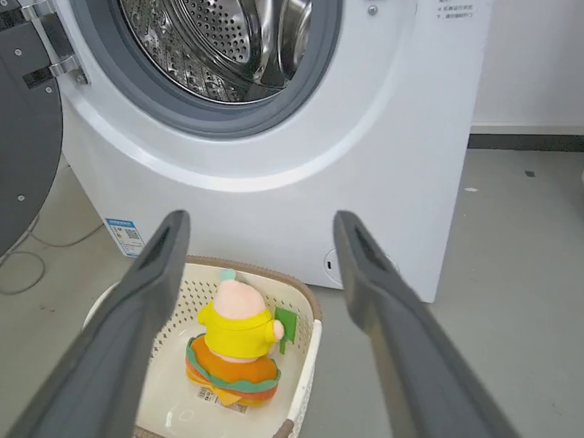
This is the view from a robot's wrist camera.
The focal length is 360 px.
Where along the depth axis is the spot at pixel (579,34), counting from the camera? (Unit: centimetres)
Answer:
72.2 centimetres
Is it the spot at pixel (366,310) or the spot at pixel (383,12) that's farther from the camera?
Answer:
the spot at pixel (383,12)
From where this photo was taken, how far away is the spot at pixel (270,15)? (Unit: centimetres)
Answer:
71.4 centimetres
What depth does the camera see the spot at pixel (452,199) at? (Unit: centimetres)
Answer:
45.2 centimetres
